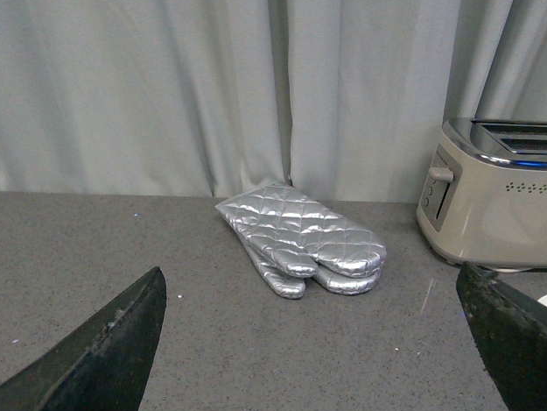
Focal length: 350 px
[INFO] camera distance point (x=94, y=177) minus point (x=53, y=283): 19.5 cm.
